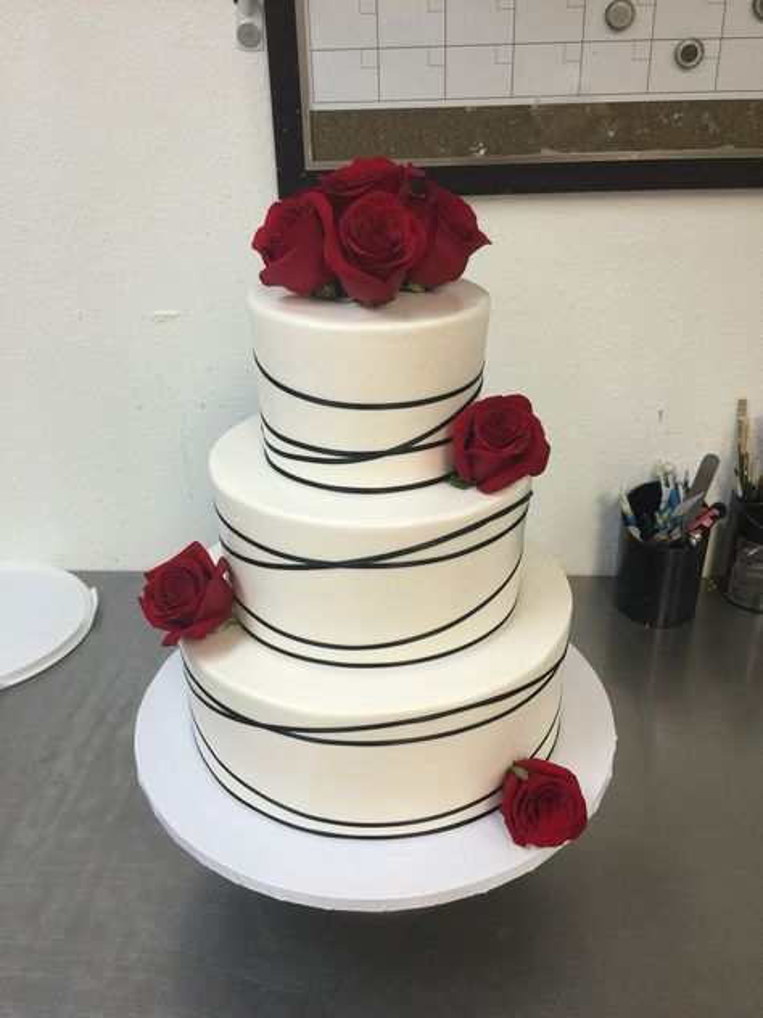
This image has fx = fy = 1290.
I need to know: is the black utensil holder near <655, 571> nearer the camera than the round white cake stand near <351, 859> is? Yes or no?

No.

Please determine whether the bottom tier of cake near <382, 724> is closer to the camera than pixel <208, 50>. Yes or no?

Yes.

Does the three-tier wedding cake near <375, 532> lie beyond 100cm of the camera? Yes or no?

No.

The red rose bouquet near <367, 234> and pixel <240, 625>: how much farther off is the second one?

That's about 12.3cm.

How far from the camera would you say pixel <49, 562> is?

127.5cm or so.

